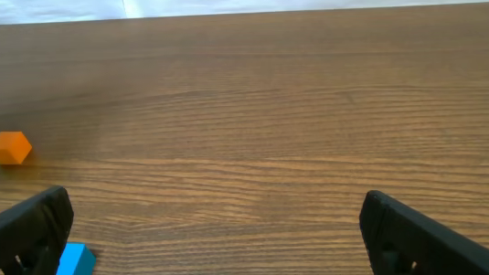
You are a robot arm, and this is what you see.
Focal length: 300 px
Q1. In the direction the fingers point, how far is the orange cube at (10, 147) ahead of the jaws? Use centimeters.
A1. Roughly 18.8 centimeters

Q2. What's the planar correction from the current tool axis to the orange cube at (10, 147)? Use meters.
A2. Left by 0.225 meters, down by 0.111 meters

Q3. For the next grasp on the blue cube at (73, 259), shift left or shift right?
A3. Left

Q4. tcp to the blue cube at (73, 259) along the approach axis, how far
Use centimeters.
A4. Roughly 6.5 centimeters

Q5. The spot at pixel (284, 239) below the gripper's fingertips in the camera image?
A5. Yes

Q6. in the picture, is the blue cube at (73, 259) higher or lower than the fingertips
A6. Lower

